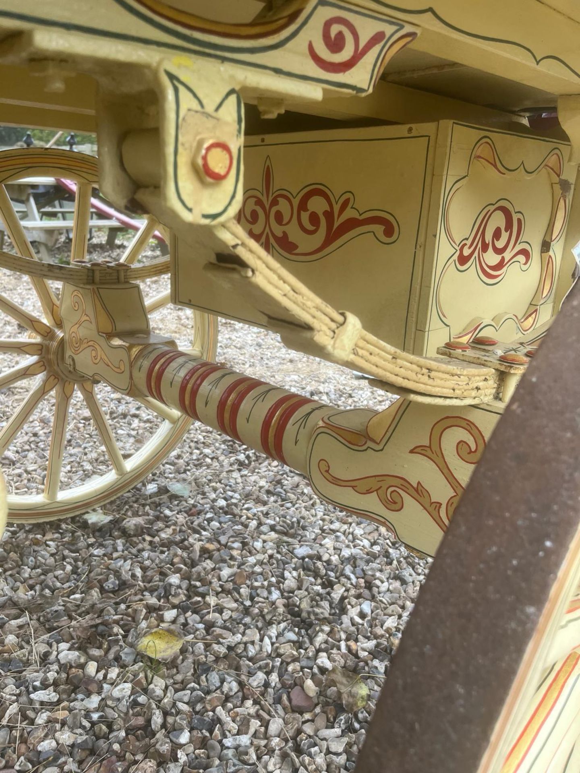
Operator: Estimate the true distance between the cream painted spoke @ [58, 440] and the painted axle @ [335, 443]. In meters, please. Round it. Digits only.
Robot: 1.3
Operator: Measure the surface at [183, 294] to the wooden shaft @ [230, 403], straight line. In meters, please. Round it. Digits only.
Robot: 0.5
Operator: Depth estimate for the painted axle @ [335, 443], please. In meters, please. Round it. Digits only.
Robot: 1.7
